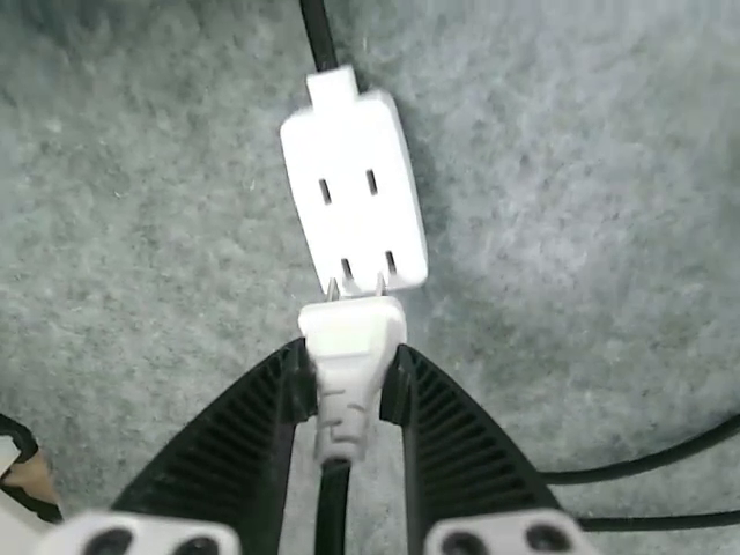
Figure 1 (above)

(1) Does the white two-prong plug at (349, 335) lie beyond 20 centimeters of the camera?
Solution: no
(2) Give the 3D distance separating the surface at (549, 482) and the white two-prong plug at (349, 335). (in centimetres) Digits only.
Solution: 12.5
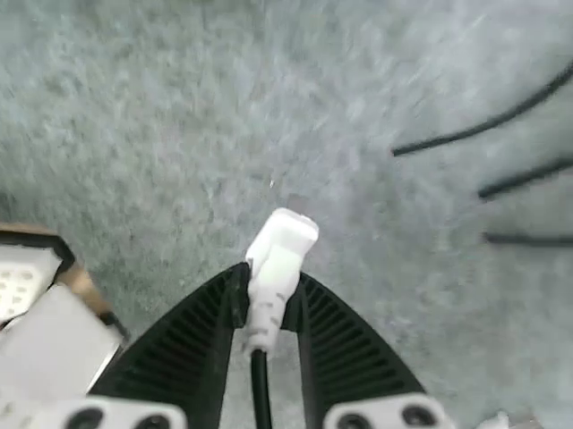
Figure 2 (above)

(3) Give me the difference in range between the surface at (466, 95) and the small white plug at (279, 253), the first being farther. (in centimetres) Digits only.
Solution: 4.9
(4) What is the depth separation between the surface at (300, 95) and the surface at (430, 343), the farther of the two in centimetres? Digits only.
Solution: 5.7
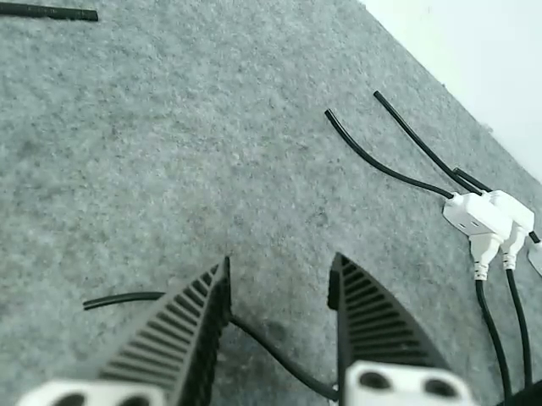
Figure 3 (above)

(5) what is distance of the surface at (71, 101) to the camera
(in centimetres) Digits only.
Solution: 18.3
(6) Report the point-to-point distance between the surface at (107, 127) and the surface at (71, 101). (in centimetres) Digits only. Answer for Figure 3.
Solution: 2.0
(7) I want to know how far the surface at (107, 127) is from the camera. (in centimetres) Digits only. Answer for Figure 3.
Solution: 18.8
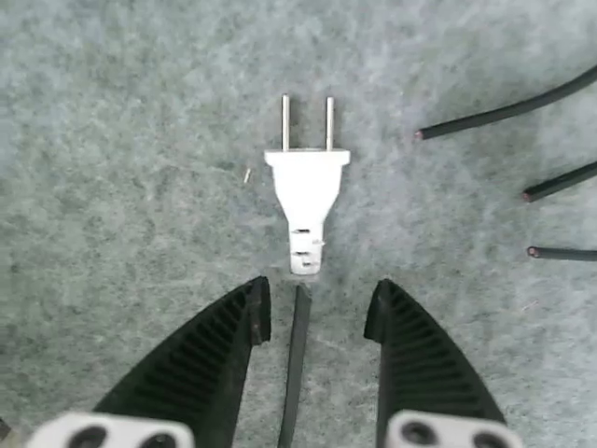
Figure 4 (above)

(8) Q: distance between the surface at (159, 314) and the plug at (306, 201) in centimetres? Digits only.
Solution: 6.6
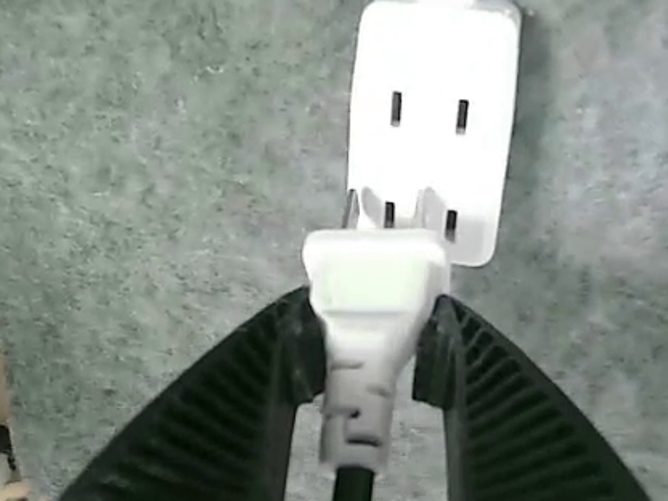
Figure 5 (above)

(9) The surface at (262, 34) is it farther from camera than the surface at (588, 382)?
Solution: no
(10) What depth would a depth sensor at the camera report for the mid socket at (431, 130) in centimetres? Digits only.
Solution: 12.9
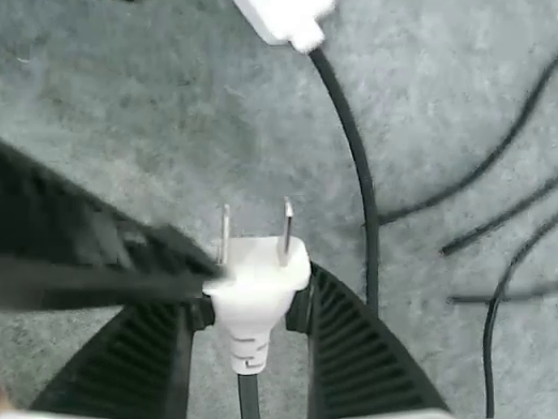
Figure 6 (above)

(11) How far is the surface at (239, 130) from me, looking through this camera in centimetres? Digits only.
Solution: 19.5
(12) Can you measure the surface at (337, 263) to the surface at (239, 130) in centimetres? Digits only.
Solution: 7.6
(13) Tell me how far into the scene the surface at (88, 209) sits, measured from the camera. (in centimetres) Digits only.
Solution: 6.3
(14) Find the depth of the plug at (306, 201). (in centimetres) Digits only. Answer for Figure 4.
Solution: 13.0
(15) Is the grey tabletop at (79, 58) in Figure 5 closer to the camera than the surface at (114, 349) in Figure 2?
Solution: yes
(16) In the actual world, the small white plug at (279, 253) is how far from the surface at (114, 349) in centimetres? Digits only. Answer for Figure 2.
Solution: 14.9
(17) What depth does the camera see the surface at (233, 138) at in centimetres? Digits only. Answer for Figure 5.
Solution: 16.4
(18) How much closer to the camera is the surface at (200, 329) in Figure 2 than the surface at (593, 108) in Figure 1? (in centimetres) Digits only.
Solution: 4.0
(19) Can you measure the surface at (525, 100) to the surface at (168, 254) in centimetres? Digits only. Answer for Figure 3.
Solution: 43.1
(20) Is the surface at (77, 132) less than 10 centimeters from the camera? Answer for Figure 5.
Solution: no
